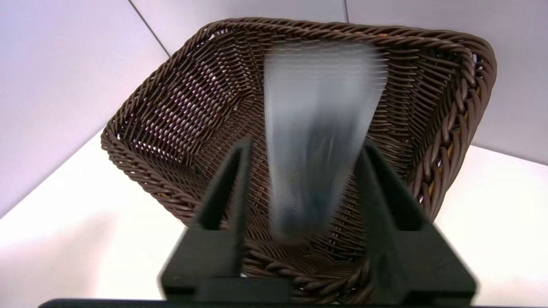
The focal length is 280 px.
Prompt: distance from camera to pixel (422, 46) (mm)? Leave out the unit.
Response: 193

Prompt: ok so pixel (89, 76) and pixel (94, 269), which one is further away from the camera in this shot
Response: pixel (89, 76)

Prompt: Say whether pixel (506, 292) is located less than 100 mm from the camera that shot this.
Response: No

Prompt: ok so pixel (67, 216) and pixel (433, 17), which one is further away from the camera in this shot
Response: pixel (67, 216)

Prompt: Work out how far pixel (163, 77) is from the camera's viewpoint. [mm] Leave out the unit.
Response: 309

Prompt: How much distance lies between pixel (433, 17) and pixel (94, 269), point to point (mm)? Leave out the unit.
Response: 396

Prompt: What is the direct line distance between pixel (89, 76) and pixel (422, 46) (mm)? Leave out the unit.
Response: 487

Prompt: Could you tell me how far apart pixel (506, 292) and pixel (163, 77) really are (mm)? Leave out the unit.
Response: 352

